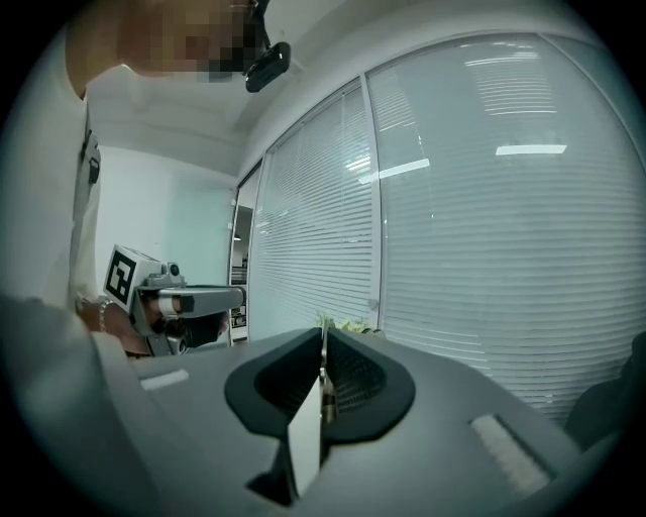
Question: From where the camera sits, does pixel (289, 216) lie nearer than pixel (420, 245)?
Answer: Nope

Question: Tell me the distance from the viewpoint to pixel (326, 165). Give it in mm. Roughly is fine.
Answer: The distance between the camera and pixel (326, 165) comes out to 731 mm.

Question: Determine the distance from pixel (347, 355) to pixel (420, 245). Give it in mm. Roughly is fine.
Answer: Measured point to point, pixel (347, 355) and pixel (420, 245) are 421 mm apart.

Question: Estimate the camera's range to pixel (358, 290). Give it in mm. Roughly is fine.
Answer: In this image, the depth of pixel (358, 290) is roughly 523 mm.

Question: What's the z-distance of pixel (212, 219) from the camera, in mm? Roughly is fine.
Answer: The camera is separated from pixel (212, 219) by 1781 mm.

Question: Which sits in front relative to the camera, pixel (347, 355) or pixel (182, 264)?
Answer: Of the two, pixel (347, 355) and pixel (182, 264), the one nearest the camera is pixel (347, 355).

